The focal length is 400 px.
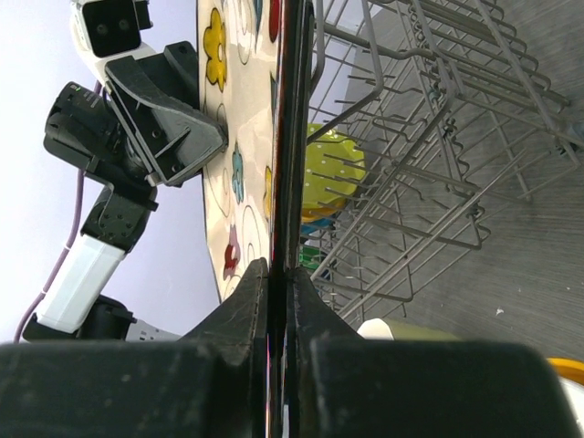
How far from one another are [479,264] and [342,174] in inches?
11.28

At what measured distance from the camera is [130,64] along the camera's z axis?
292mm

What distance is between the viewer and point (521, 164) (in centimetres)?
38.4

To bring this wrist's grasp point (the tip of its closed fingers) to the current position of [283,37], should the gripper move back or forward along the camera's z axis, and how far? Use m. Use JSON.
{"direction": "back", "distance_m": 0.052}

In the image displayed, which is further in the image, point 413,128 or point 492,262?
point 413,128

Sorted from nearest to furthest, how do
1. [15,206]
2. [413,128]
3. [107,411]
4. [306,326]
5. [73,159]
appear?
[107,411] < [306,326] < [73,159] < [413,128] < [15,206]

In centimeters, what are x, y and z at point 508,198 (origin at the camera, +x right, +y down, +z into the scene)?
(20.3, -1.9, 37.0)

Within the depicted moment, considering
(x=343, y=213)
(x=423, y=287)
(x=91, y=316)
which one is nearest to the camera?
(x=423, y=287)

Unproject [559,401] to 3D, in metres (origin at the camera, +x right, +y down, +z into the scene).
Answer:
(0.022, 0.015, 0.032)

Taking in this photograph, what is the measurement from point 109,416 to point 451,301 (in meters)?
0.449

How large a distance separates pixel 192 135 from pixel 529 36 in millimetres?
375

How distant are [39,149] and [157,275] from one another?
1.202 feet

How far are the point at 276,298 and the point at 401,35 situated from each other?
0.737 metres

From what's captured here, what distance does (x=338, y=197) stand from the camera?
2.088 feet

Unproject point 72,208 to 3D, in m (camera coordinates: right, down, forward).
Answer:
(-0.477, -0.023, 0.848)

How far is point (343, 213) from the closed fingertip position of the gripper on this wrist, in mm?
529

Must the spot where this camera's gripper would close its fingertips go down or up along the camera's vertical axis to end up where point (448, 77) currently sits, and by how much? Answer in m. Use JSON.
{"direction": "up", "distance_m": 0.108}

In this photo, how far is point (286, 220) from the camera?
11.3 centimetres

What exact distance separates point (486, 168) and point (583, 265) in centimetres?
15.6

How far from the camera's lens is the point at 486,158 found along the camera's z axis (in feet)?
1.420

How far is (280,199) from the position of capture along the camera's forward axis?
0.368ft

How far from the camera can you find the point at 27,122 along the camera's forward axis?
2.691 ft

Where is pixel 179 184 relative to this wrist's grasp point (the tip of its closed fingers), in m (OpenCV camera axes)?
(-0.085, -0.044, 0.162)

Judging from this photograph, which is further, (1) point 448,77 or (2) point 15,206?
(2) point 15,206

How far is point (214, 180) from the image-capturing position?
0.281 m

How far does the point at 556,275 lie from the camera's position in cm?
32.2

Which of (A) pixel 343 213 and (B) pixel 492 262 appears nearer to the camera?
(B) pixel 492 262
